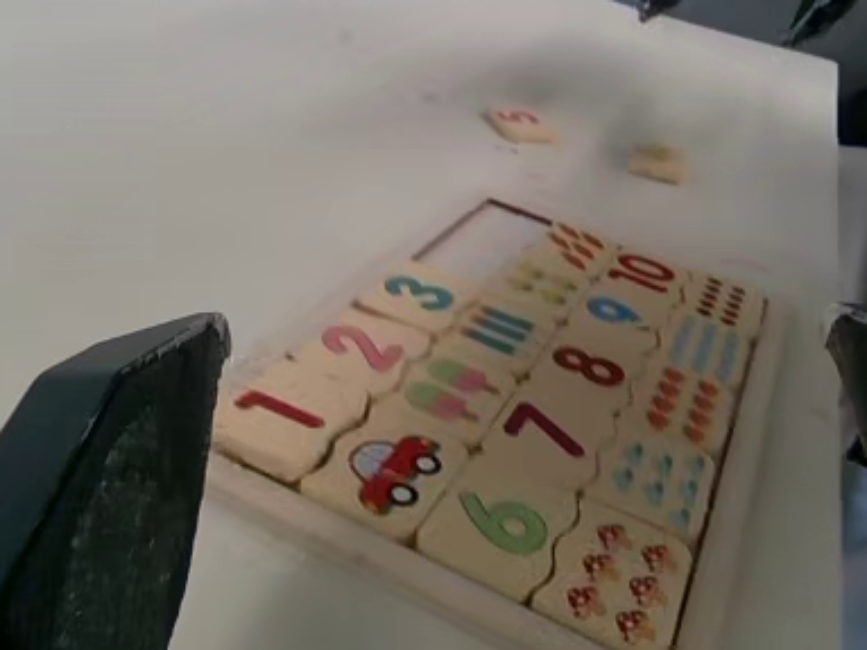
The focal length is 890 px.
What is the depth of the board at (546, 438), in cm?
22.7
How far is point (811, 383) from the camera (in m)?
0.283
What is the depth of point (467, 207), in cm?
34.9
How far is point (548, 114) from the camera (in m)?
0.478
